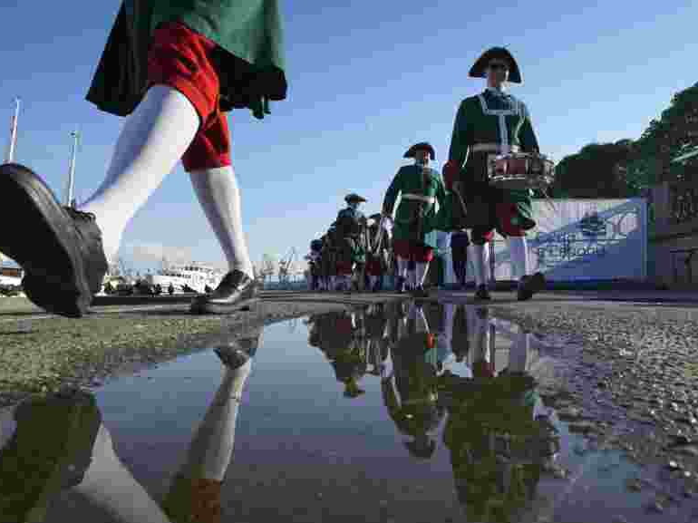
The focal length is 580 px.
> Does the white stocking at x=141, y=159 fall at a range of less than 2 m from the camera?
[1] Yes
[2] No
[1] Yes
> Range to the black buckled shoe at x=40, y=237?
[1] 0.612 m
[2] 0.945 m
[2] 0.945 m
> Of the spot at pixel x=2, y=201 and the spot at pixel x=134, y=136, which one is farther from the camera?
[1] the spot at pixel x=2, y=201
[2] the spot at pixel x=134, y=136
[2] the spot at pixel x=134, y=136
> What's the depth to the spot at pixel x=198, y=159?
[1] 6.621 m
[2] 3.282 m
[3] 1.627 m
[3] 1.627 m
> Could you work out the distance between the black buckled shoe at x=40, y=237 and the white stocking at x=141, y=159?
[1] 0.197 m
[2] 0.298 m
[2] 0.298 m
